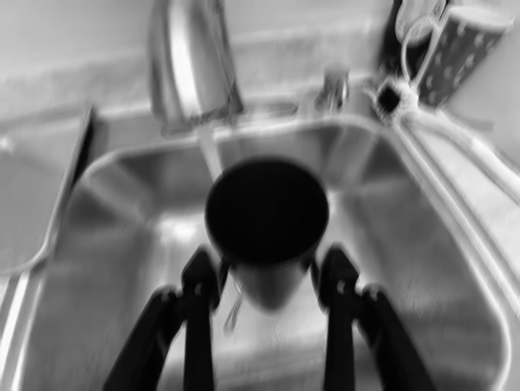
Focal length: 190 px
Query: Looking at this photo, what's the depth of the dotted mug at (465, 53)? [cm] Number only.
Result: 26.3
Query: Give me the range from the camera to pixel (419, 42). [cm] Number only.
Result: 30.8
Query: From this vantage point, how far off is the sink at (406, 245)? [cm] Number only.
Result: 33.0
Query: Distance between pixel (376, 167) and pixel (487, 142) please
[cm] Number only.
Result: 16.9
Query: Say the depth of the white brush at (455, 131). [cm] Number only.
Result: 31.0
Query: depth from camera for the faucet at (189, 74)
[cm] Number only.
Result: 11.3
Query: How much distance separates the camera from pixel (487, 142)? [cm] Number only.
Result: 30.8
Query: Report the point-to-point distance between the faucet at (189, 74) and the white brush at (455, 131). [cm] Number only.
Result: 40.5
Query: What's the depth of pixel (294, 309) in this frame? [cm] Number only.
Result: 40.3
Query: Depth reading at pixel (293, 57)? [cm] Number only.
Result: 37.4
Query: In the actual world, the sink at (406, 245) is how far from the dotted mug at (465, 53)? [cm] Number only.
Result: 29.6
